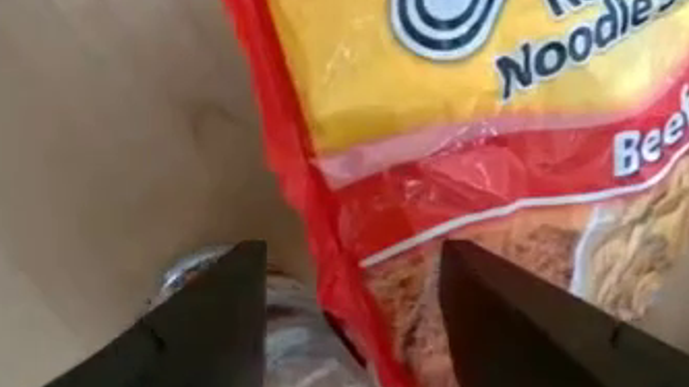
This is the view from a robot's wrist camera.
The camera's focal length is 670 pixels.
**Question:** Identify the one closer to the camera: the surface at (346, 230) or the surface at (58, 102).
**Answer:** The surface at (346, 230).

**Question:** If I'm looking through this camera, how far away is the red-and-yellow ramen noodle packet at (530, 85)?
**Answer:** 109mm.

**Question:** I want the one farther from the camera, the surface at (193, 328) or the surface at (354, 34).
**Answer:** The surface at (354, 34).

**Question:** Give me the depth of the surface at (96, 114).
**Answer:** 141mm.

